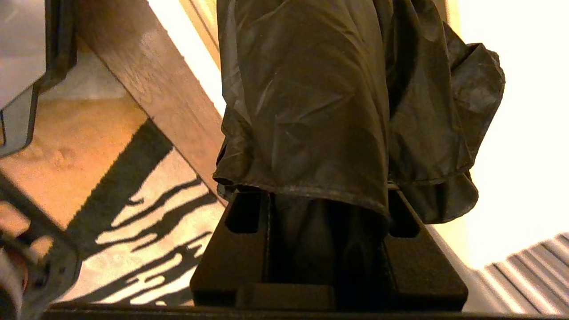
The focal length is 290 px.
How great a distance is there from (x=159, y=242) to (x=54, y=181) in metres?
0.311

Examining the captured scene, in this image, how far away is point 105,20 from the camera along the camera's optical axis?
0.556 m

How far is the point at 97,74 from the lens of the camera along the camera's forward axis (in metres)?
0.598

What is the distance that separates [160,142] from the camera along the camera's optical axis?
0.699 meters

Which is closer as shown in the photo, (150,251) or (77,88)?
(77,88)

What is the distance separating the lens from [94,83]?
0.605m

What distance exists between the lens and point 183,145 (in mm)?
716

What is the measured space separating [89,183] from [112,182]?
5.4 cm

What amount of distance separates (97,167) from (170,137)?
195 millimetres

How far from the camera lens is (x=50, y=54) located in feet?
1.203

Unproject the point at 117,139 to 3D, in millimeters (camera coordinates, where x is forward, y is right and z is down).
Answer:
(673, -400, -52)

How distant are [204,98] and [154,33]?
6.54 inches

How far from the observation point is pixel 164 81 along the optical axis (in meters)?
0.633

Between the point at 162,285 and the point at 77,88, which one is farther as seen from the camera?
the point at 162,285

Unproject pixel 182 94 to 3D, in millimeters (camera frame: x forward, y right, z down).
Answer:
(654, -239, -154)

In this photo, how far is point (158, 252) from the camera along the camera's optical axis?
854 millimetres

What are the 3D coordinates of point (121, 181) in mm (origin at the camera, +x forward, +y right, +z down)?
(725, -421, 51)

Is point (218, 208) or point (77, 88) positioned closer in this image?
point (77, 88)

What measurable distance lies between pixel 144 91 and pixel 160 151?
0.151m

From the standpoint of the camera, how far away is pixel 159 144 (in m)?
0.700

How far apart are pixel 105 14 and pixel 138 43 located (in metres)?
0.072
